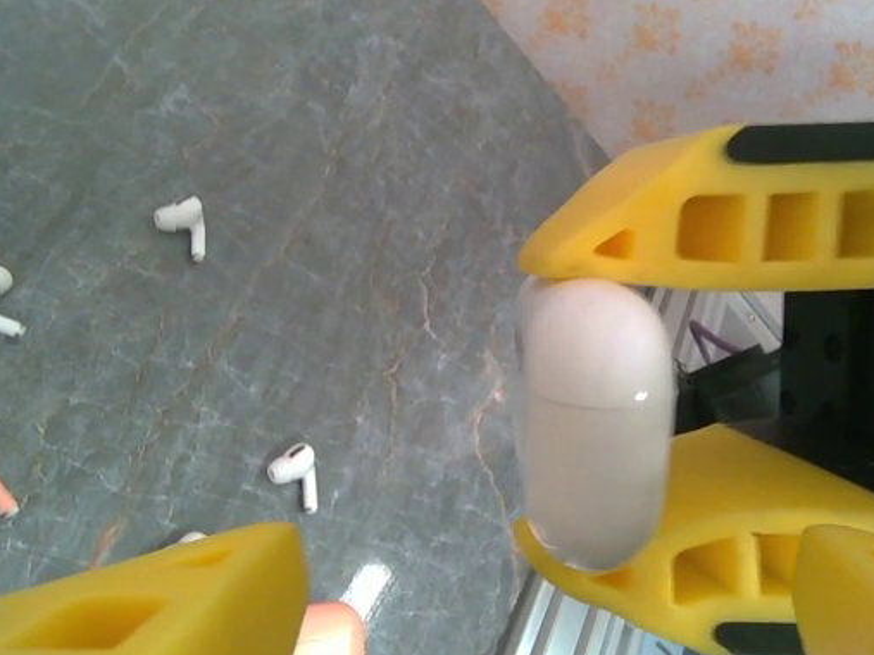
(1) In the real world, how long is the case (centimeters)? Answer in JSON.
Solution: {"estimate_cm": 4.2}
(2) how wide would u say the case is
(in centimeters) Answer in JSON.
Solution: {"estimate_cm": 2.2}
